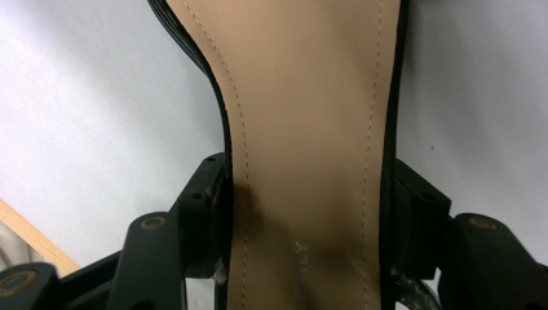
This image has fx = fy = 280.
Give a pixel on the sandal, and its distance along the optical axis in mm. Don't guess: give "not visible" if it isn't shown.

(304, 129), 77 mm

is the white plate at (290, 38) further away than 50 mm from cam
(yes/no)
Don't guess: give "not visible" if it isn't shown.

not visible

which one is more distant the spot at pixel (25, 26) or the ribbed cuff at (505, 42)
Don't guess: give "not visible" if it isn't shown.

not visible

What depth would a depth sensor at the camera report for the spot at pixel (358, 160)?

About 77 mm from the camera.

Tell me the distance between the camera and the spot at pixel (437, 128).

That's 111 mm.

